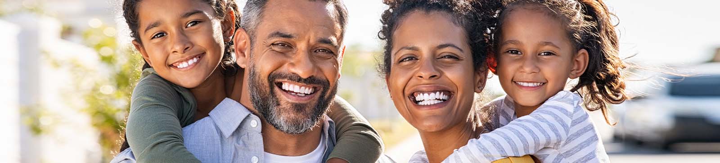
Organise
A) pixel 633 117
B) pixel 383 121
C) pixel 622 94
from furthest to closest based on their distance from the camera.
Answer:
pixel 383 121 > pixel 633 117 > pixel 622 94

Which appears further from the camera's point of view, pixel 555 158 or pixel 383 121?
pixel 383 121

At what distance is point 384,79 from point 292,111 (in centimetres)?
49

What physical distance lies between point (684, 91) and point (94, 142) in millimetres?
11526

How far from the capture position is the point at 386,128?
17438 mm

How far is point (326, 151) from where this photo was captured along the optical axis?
9.69 feet

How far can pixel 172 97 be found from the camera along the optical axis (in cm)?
289

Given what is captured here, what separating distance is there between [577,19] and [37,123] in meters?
6.90

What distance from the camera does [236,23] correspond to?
332 cm

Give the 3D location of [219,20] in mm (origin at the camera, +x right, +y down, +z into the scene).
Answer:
(-633, -275, 3125)

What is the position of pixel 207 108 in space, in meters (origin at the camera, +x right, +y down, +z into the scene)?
(-0.70, 0.12, 3.16)

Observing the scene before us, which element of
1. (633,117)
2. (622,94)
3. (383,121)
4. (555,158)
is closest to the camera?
(555,158)

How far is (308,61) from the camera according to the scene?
2688mm

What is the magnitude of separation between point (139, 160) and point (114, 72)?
5897 mm

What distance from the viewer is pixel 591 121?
270 cm

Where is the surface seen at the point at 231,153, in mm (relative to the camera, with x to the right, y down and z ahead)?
(-503, 282, 2721)

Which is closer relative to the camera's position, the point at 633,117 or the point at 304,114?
the point at 304,114

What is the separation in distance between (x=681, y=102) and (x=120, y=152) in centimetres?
1381

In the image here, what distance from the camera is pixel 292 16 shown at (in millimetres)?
2734

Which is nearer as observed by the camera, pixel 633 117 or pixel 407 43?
pixel 407 43

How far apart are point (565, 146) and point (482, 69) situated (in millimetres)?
467

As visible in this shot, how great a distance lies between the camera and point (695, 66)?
15.1 m

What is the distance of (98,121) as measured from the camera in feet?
26.5
